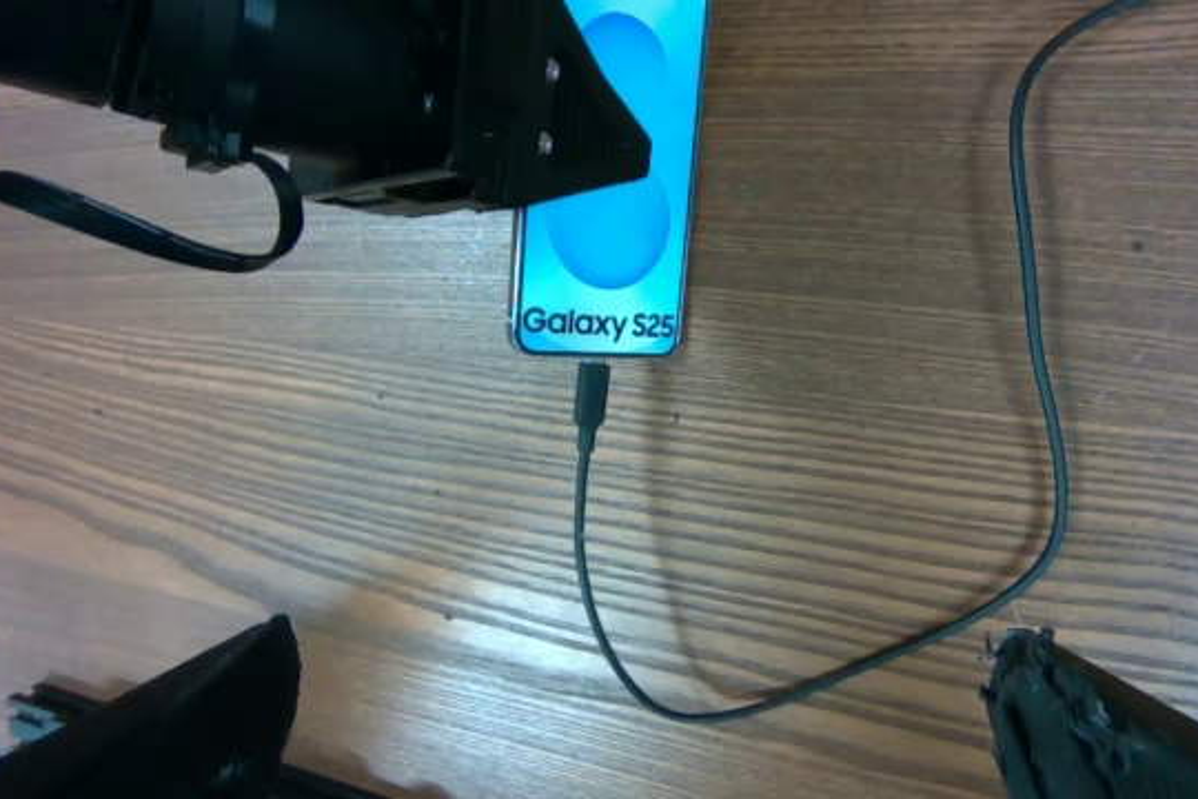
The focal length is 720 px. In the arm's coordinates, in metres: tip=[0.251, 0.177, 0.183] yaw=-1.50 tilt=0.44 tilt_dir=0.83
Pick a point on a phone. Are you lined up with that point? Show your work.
Phone: pixel (600, 240)
Spot straight below the gripper: (802, 433)
Offset right in the picture ≈ -0.079 m
Offset up in the picture ≈ 0.074 m
Picture right, in the arm's axes = (cos(yaw), sin(yaw)) = (cos(-1.50), sin(-1.50)) = (0.071, -0.997)
Picture up, in the arm's axes = (-sin(yaw), cos(yaw)) = (0.997, 0.071)
Move = offset right · picture right + offset up · picture up = -0.079 · (0.071, -0.997) + 0.074 · (0.997, 0.071) = (0.068, 0.084) m
Target = tip + move = (0.251, 0.177) + (0.068, 0.084) = (0.319, 0.261) m
Length of the move = √(0.068² + 0.084²) = 0.108 m
Lined up (within 0.02 m)? 0.108 ≥ 0.02, so no
